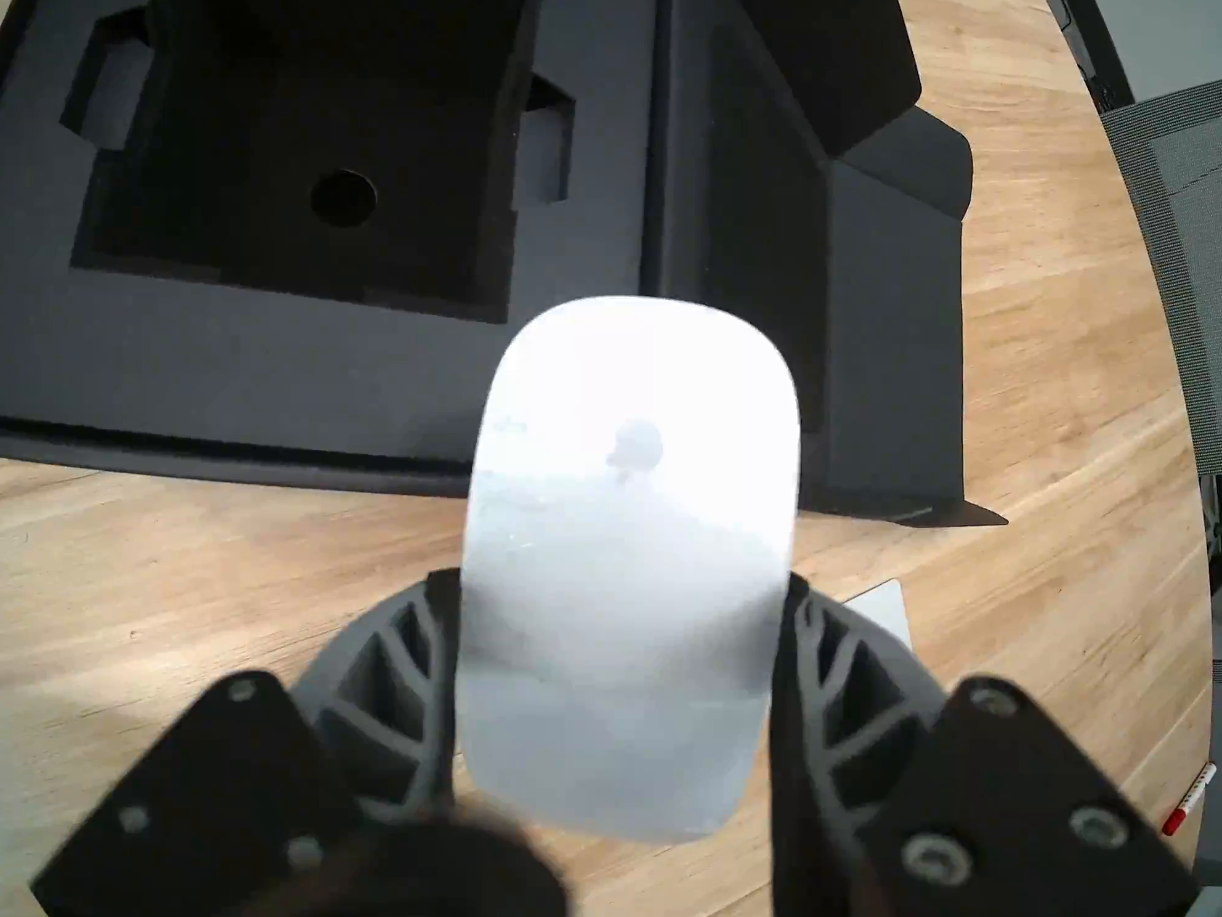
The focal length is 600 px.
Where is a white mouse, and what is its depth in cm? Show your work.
Pixel: (638, 444)
Edges: (464, 548), (787, 585)
Apparent span = sqrt((787 - 464)^2 + (585 - 548)^2) = 325 px
Actual span ≈ 5.5 cm
Depth = focal length * actual span / apparent span = 600 * 5.5 / 325 = 10.2 cm
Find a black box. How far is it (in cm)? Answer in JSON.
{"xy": [326, 104], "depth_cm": 22.9}
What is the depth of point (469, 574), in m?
0.103
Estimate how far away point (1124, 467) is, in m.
0.508
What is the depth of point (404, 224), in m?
0.240
